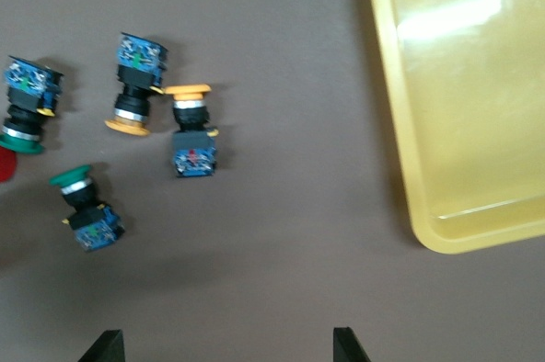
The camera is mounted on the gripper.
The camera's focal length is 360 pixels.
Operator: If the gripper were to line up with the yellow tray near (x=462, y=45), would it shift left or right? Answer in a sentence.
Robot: The side of the gripper that the yellow tray near (x=462, y=45) is on is the right.
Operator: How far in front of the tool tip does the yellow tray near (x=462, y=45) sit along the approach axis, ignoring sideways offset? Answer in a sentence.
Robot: Counting only the direction the gripper points, the yellow tray near (x=462, y=45) is ahead of the jaw tips by 15.1 centimetres.
